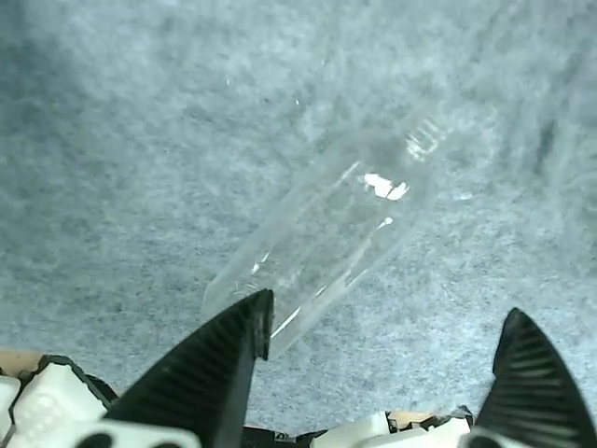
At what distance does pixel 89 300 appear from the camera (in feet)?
0.63

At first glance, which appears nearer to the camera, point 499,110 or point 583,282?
point 499,110

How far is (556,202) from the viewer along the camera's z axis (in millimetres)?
175

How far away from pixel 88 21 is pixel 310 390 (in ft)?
0.66

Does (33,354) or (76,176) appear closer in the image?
(76,176)

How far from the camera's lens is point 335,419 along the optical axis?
250 millimetres

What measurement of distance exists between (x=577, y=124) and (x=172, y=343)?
203 mm

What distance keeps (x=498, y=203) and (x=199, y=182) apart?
0.12 metres

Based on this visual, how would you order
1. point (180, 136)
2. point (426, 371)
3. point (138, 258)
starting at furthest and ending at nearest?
point (426, 371) → point (138, 258) → point (180, 136)

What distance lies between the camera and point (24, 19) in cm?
12.9

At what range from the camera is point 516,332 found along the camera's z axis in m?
0.11

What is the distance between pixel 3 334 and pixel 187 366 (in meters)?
0.16

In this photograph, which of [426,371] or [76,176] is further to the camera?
[426,371]

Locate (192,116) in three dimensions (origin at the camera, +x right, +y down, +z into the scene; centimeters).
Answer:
(-4.1, -3.8, 14.8)

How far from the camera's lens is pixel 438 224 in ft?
0.59

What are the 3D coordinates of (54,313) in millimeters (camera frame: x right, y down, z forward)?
(-118, 41, 195)

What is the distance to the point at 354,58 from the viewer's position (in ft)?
0.46

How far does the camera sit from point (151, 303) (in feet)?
0.64

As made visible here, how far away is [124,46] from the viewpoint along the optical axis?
135mm

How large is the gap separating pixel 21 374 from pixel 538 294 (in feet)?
0.86

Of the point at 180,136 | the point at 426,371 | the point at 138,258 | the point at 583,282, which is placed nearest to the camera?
the point at 180,136

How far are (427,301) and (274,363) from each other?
86 mm

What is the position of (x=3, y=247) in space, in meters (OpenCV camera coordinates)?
(-0.126, 0.010, 0.173)
